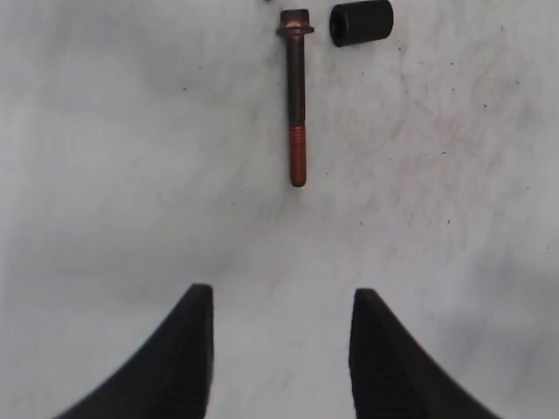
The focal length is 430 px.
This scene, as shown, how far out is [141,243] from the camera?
20.0 cm

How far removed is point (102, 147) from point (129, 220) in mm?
34

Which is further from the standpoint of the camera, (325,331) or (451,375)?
(325,331)

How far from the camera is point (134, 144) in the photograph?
0.633 ft

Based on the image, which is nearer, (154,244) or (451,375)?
(451,375)

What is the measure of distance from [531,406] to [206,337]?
362 millimetres

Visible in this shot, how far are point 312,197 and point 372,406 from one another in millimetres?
137

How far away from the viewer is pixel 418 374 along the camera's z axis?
89mm

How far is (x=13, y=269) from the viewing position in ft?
0.585

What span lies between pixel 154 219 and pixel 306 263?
0.284 ft

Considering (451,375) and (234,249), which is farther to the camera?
(234,249)

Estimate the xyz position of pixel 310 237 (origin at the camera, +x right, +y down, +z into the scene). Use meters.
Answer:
(0.017, 0.026, 0.238)

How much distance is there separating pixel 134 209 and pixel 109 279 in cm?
3.4

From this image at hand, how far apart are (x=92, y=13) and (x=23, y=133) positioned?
5.6 cm

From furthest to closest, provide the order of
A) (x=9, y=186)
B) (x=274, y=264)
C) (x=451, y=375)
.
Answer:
(x=274, y=264) → (x=9, y=186) → (x=451, y=375)

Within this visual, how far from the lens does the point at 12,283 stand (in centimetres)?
17.9

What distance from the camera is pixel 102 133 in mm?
187

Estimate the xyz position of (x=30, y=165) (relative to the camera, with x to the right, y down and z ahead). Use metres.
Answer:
(-0.100, -0.010, 0.175)

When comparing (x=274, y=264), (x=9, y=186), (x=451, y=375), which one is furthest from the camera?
(x=274, y=264)

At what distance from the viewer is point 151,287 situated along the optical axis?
0.207m

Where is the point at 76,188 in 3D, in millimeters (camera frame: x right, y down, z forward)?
(-86, -1, 184)

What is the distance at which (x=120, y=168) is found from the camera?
0.191 meters

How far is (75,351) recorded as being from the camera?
7.78 inches
